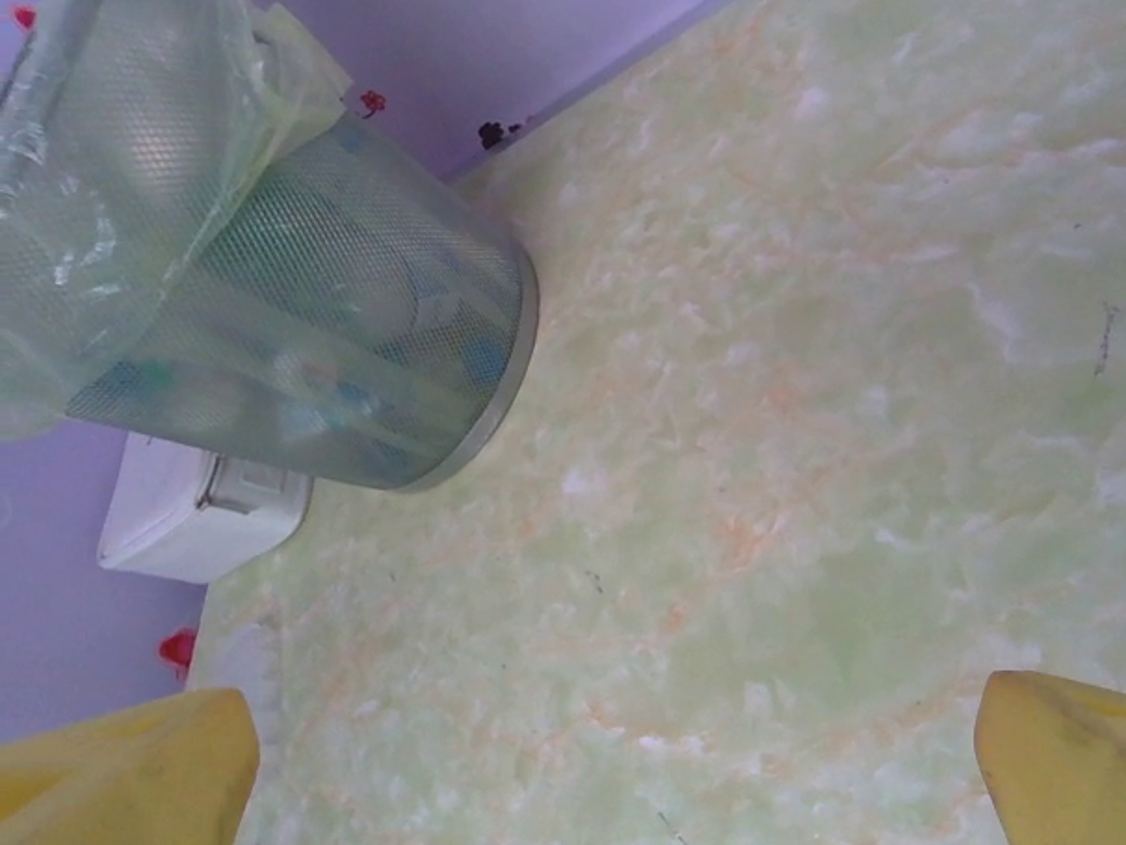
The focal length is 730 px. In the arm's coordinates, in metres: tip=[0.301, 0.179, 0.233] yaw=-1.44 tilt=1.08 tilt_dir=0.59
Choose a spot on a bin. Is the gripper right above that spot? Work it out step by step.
Bin: pixel (314, 301)
Going straight down, the gripper lands at: (1033, 761)
Gap right in the image ~ -0.238 m
Gap up in the image ~ 0.223 m
Image right, in the arm's axes = (cos(yaw), sin(yaw)) = (cos(-1.44), sin(-1.44)) = (0.130, -0.991)
Image up, in the arm's axes = (-sin(yaw), cos(yaw)) = (0.991, 0.130)
Move = gap right * image right + gap up * image up = -0.238 * (0.130, -0.991) + 0.223 * (0.991, 0.130) = (0.190, 0.265) m
Target = tip + move = (0.301, 0.179) + (0.190, 0.265) = (0.491, 0.444) m
Length of the move = sqrt(0.190**2 + 0.265**2) = 0.326 m
Lined up (within 0.02 m)? 0.326 >= 0.02, so no
